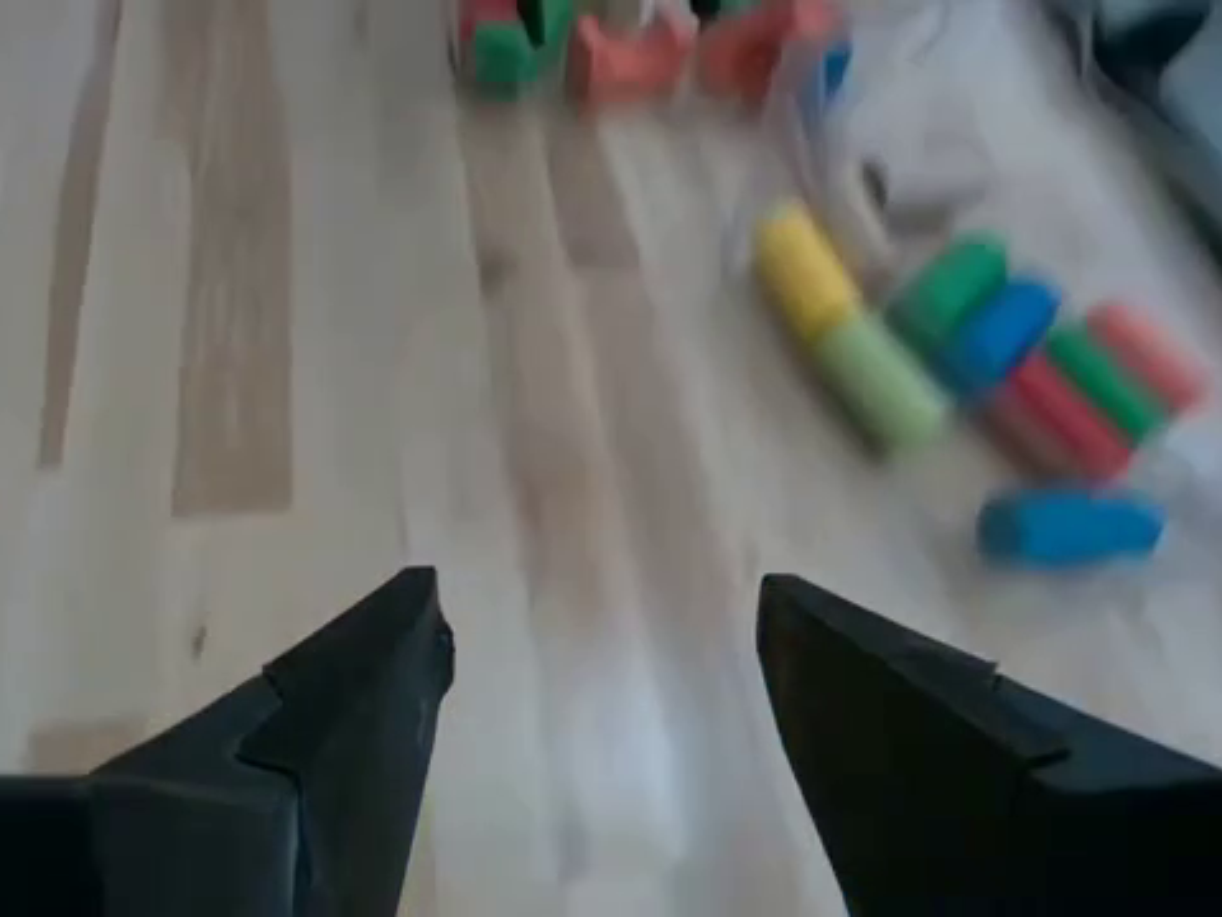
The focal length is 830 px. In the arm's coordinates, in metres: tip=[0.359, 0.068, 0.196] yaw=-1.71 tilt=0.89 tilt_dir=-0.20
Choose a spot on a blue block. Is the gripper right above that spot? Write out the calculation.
Blue block: pixel (1062, 526)
Where the gripper would land: (521, 809)
Error right in the image ≈ 0.213 m
Error up in the image ≈ 0.104 m
Image right, in the arm's axes = (cos(yaw), sin(yaw)) = (cos(-1.71), sin(-1.71)) = (-0.139, -0.990)
Image up, in the arm's axes = (-sin(yaw), cos(yaw)) = (0.990, -0.139)
Move = error right × image right + error up × image up = 0.213 × (-0.139, -0.990) + 0.104 × (0.990, -0.139) = (0.073, -0.225) m
Target = tip + move = (0.359, 0.068) + (0.073, -0.225) = (0.432, -0.157) m
Length of the move = √(0.073² + (-0.225)²) = 0.237 m
Lined up (within 0.02 m)? 0.237 ≥ 0.02, so no
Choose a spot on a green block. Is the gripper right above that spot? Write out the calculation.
Green block: pixel (1103, 380)
Where the gripper would land: (521, 809)
Error right in the image ≈ 0.254 m
Error up in the image ≈ 0.175 m
Image right, in the arm's axes = (cos(yaw), sin(yaw)) = (cos(-1.71), sin(-1.71)) = (-0.139, -0.990)
Image up, in the arm's axes = (-sin(yaw), cos(yaw)) = (0.990, -0.139)
Move = error right × image right + error up × image up = 0.254 × (-0.139, -0.990) + 0.175 × (0.990, -0.139) = (0.138, -0.276) m
Target = tip + move = (0.359, 0.068) + (0.138, -0.276) = (0.497, -0.208) m
Length of the move = √(0.138² + (-0.276)²) = 0.309 m
Lined up (within 0.02 m)? 0.309 ≥ 0.02, so no
